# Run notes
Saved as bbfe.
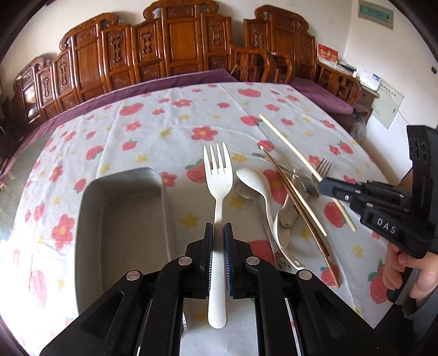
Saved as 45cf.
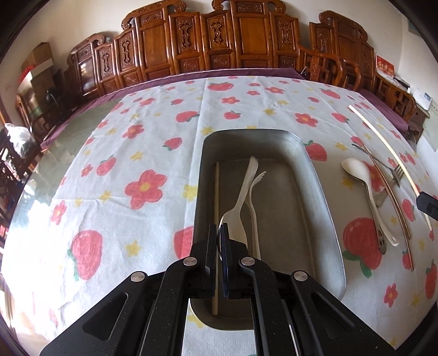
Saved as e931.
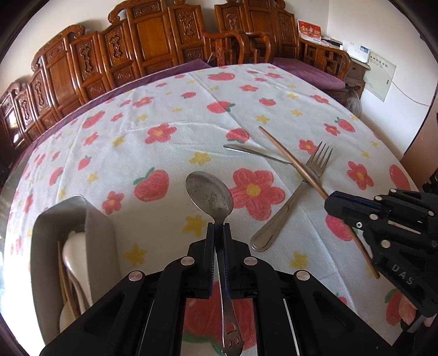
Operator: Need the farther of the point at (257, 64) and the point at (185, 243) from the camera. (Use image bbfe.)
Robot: The point at (257, 64).
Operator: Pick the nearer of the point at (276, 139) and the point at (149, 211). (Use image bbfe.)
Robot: The point at (149, 211) is the nearer one.
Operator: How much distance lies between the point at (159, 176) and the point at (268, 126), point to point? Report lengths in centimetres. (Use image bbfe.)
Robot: They're about 28.6cm apart.
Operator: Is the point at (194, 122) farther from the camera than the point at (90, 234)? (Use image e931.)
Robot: Yes
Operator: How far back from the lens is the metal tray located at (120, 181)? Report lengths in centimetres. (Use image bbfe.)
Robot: I'd estimate 21.1cm.
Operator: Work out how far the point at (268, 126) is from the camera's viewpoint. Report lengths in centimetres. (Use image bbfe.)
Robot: About 37.0cm.
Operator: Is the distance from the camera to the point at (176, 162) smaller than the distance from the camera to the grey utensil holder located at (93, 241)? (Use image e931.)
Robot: No
